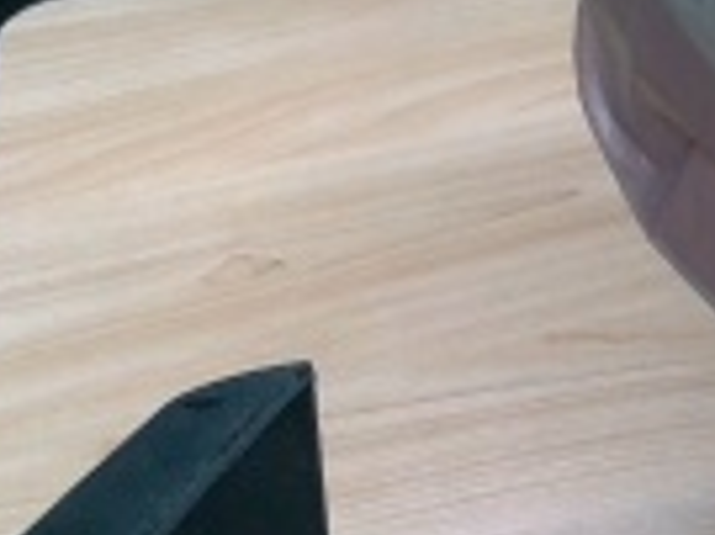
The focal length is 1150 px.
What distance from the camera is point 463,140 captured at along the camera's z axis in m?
0.380

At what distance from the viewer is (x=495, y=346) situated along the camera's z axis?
311 mm

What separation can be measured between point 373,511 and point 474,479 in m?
0.025

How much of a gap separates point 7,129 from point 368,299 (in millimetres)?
159

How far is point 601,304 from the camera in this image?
31.5cm

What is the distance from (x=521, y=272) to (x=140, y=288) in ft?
0.363

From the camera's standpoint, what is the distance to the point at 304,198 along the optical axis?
0.373 m

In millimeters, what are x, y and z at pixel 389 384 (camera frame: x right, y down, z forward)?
(9, 31, 309)

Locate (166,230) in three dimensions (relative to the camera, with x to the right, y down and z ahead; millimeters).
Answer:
(-55, -10, 373)

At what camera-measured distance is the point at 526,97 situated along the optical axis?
392 millimetres

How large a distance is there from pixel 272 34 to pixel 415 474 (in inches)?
8.48

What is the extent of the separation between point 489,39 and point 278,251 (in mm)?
122

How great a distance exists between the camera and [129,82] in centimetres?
43.8

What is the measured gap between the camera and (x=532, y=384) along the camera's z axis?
299 millimetres

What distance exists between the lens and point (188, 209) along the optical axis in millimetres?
379

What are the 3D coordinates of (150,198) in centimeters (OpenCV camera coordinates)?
(-6.2, -2.1, 38.6)

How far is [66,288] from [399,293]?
0.099m

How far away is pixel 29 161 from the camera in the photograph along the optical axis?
1.350ft
